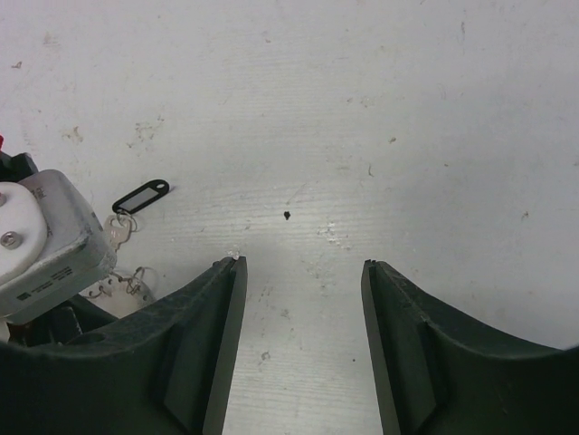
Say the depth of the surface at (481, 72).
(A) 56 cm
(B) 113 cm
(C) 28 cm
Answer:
C
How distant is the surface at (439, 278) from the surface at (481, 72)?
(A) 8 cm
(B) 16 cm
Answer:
B
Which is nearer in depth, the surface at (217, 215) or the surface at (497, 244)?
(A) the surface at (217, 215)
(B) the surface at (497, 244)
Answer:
B
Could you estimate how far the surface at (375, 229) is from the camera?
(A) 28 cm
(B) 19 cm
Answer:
A
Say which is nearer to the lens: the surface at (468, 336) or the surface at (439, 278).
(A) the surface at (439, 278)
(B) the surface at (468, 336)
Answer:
B
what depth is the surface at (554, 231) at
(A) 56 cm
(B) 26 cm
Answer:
B
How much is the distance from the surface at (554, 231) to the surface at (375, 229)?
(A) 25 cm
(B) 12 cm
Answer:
B
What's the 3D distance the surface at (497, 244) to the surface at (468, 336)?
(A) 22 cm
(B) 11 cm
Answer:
A
